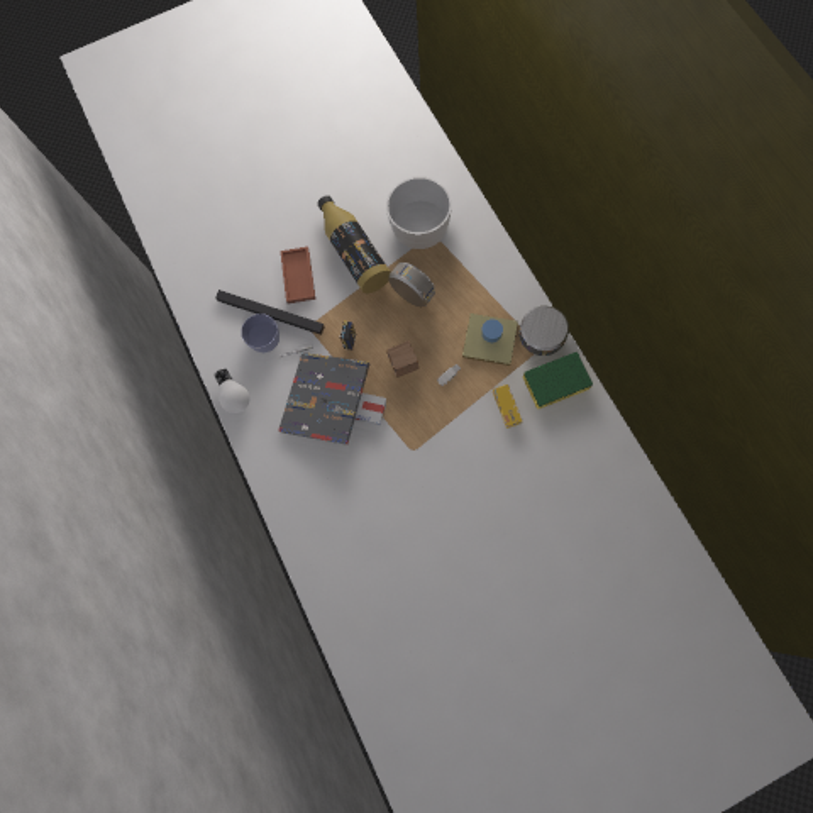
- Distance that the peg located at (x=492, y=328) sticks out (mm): 19 millimetres
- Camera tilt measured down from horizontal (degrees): 74 degrees
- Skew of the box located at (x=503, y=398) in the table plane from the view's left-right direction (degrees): 71 degrees
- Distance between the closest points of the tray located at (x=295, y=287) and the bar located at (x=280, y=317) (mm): 20 millimetres
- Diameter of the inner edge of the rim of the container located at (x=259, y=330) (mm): 62 millimetres
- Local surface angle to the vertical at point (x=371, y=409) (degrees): 89 degrees
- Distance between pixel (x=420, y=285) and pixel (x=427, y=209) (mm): 211 millimetres
